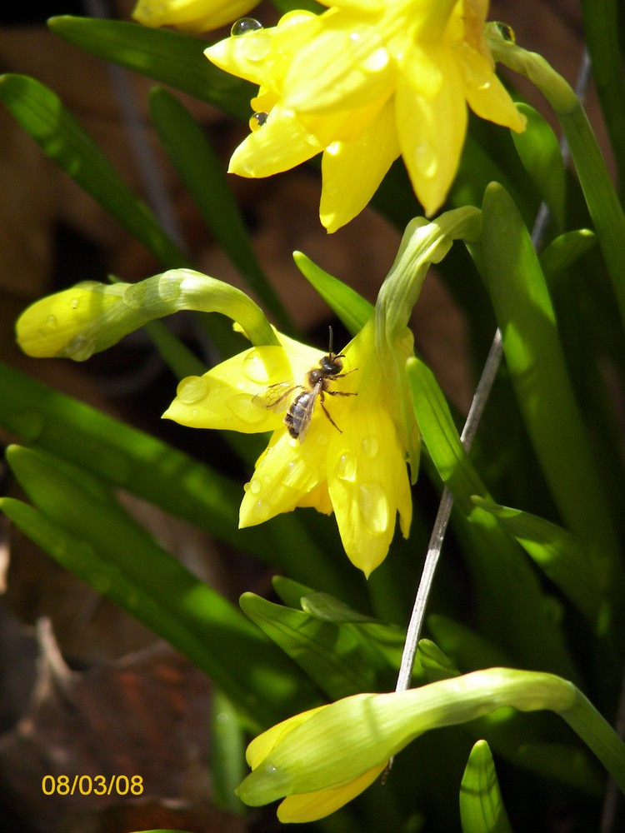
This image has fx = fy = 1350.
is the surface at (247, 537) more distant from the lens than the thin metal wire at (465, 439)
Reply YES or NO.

YES

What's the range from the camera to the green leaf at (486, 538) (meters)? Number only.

0.161

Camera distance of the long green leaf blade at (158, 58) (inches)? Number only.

6.7

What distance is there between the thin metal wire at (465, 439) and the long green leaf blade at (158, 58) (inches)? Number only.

2.5

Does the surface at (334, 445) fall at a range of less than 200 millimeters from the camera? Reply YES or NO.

YES

